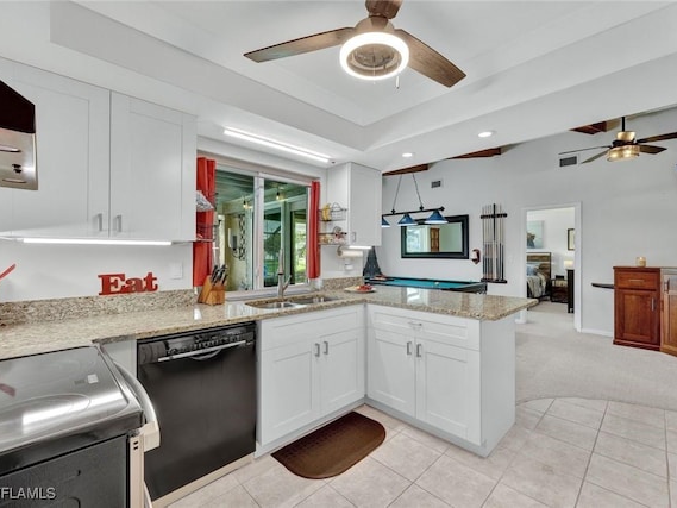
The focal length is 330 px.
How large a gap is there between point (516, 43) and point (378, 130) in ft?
4.13

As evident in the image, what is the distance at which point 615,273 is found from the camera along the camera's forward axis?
464cm

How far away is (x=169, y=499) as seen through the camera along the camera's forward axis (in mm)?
1856

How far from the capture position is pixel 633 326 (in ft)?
14.7

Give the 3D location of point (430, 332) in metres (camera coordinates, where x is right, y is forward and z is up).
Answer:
(0.68, 2.36, -0.58)

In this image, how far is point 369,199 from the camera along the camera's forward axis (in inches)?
147

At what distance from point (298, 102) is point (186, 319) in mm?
1804

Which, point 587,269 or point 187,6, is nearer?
point 187,6

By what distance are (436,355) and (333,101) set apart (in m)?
2.23

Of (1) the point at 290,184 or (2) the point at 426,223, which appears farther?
(2) the point at 426,223

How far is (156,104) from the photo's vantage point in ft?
7.32

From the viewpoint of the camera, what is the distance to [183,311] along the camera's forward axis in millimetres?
2381

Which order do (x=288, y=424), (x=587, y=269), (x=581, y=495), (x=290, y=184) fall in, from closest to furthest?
1. (x=581, y=495)
2. (x=288, y=424)
3. (x=290, y=184)
4. (x=587, y=269)

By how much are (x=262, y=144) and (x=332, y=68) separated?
888mm

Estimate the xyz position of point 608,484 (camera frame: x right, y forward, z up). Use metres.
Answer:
(1.61, 1.85, -1.37)

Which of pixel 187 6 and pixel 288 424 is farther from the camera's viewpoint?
pixel 288 424

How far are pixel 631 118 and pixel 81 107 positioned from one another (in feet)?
22.6

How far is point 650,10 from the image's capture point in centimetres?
158

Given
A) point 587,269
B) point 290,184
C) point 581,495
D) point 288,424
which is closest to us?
point 581,495

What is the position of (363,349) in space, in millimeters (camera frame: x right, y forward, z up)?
(228, 2840, -833)

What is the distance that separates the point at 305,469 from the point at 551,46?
122 inches

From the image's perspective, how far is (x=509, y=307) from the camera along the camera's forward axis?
7.54ft

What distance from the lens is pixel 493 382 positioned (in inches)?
86.6
